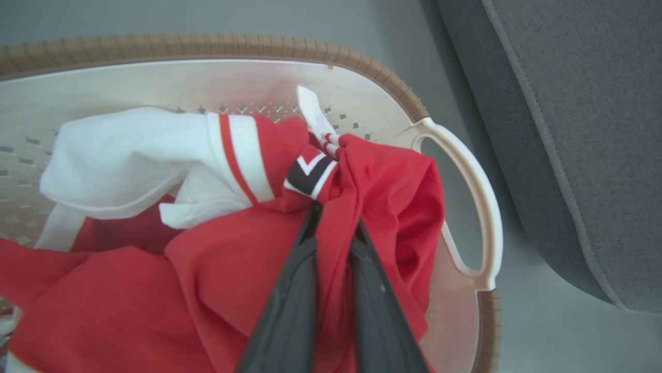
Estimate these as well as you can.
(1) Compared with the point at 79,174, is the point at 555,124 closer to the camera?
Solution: no
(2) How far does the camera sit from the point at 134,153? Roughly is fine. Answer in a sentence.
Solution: It's 12 cm away.
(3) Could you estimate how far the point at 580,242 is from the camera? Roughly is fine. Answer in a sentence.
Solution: The camera is 25 cm from the point at 580,242.
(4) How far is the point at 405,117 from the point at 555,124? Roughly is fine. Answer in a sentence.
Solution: I'd say 20 cm.
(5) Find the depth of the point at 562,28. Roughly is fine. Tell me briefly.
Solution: Roughly 23 cm.
